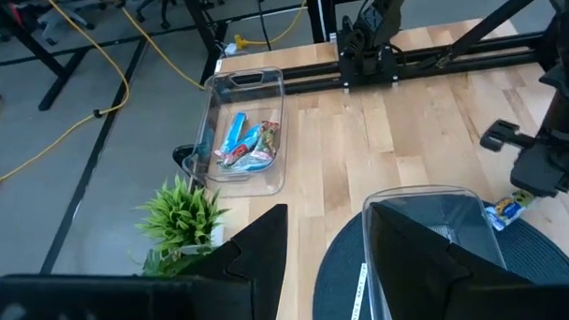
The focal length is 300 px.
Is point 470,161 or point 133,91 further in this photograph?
point 133,91

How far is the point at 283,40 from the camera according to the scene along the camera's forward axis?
2.328 metres

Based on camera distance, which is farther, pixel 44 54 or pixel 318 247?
pixel 44 54

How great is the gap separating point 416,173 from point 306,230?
227mm

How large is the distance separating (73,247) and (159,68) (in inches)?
57.70

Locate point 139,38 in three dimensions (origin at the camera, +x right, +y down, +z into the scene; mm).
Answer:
(-1319, -1107, 2799)

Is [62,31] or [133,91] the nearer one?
[133,91]

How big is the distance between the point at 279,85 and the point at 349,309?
48.5cm

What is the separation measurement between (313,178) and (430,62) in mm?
371

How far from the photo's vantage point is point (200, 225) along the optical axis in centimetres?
45.5

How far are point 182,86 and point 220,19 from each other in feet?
2.717

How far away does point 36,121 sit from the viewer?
94.75 inches

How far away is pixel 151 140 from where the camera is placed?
1993 mm

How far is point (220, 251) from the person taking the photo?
0.070 m

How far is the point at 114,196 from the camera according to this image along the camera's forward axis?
178.1 centimetres

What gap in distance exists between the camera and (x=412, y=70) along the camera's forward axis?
66.6 centimetres

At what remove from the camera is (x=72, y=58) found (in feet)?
9.218

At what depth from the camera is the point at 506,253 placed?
437 mm

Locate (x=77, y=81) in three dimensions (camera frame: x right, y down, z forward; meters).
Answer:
(-1.761, -0.664, 2.606)

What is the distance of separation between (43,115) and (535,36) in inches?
119.56

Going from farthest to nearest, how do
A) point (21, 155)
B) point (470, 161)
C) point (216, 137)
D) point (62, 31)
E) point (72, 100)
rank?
point (62, 31)
point (72, 100)
point (21, 155)
point (216, 137)
point (470, 161)

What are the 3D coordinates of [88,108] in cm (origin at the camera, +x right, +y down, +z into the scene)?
(-151.0, -40.0, 235.8)

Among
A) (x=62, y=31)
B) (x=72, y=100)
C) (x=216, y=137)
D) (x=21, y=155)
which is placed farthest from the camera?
(x=62, y=31)
